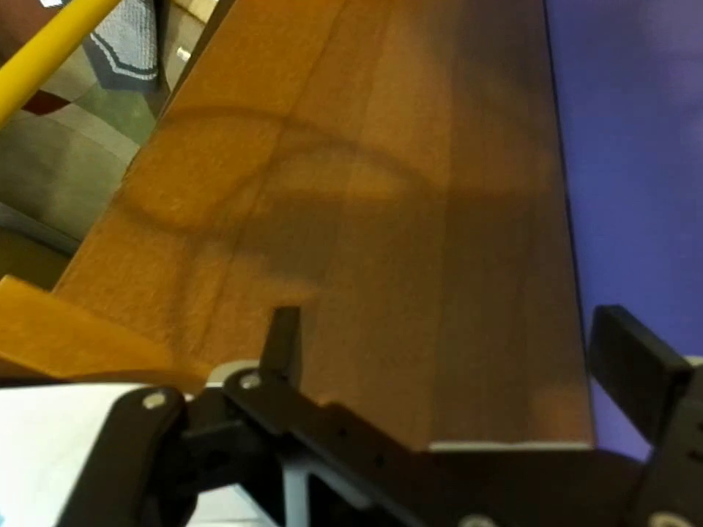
The spot at pixel column 333, row 351 lies at roughly 30.4 cm from the camera.
The estimated distance from the spot at pixel column 646, row 259 to the spot at pixel column 41, row 223 is 262.5 cm.
Measured from the camera, the closer of the spot at pixel column 15, row 32 and the spot at pixel column 646, row 259 is the spot at pixel column 646, row 259.
